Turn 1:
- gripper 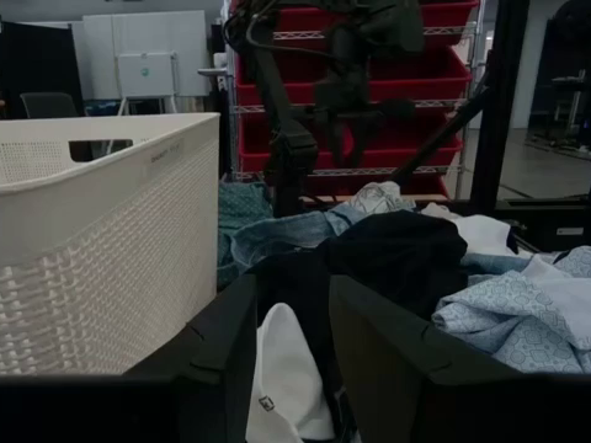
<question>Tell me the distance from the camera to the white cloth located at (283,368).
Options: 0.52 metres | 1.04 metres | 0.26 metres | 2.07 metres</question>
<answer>0.26 metres</answer>
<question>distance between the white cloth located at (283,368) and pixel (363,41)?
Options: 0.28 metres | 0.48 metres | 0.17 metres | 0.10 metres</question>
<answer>0.48 metres</answer>
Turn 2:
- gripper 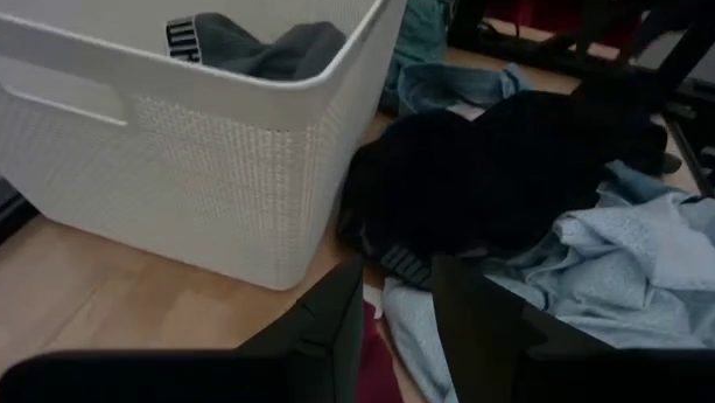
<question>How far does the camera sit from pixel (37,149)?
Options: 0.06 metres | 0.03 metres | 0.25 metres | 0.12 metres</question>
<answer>0.25 metres</answer>
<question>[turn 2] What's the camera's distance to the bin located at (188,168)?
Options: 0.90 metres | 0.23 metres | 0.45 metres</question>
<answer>0.23 metres</answer>
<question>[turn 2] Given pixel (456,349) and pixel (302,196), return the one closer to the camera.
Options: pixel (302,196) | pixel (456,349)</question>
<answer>pixel (456,349)</answer>
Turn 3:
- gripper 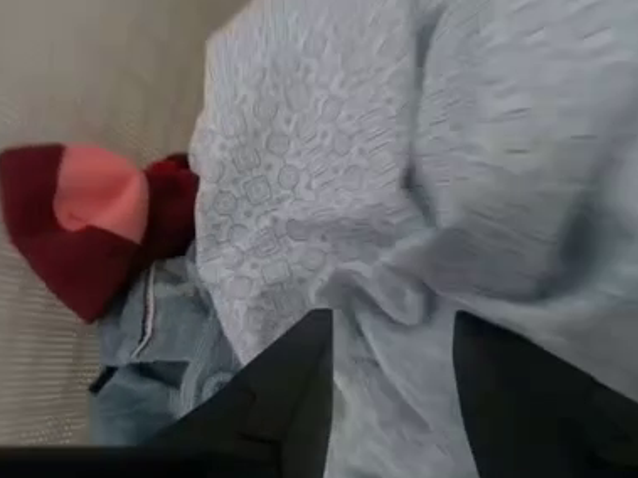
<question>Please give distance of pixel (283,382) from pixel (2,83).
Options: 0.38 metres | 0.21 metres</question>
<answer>0.21 metres</answer>
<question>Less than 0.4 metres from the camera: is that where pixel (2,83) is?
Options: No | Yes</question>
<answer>Yes</answer>
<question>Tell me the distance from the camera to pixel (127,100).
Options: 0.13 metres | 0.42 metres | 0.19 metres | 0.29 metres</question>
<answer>0.29 metres</answer>
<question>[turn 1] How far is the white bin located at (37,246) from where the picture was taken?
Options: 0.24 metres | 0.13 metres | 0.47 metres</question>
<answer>0.13 metres</answer>
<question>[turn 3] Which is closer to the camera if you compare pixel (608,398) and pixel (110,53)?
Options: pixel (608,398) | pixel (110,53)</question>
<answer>pixel (608,398)</answer>
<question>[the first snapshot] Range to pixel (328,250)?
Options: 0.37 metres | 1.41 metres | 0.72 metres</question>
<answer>0.37 metres</answer>
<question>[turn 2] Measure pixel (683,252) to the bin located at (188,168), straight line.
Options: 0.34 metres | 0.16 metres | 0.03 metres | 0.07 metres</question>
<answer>0.34 metres</answer>
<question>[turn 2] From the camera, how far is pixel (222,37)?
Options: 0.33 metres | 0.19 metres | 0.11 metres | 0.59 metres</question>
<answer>0.33 metres</answer>
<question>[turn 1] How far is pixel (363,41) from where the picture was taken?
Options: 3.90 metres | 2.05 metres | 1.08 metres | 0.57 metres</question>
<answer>0.57 metres</answer>
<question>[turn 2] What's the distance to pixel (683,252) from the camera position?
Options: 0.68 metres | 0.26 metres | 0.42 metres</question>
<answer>0.26 metres</answer>
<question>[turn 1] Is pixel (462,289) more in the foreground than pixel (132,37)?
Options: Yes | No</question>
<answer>Yes</answer>
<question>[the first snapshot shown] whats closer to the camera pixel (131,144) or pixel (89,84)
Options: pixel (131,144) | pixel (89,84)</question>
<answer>pixel (131,144)</answer>
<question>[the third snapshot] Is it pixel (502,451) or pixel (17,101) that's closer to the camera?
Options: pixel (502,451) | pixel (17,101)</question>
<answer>pixel (502,451)</answer>
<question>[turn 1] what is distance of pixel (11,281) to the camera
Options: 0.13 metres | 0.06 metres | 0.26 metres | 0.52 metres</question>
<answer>0.13 metres</answer>
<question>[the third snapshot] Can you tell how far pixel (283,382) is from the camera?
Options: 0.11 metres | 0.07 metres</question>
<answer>0.07 metres</answer>
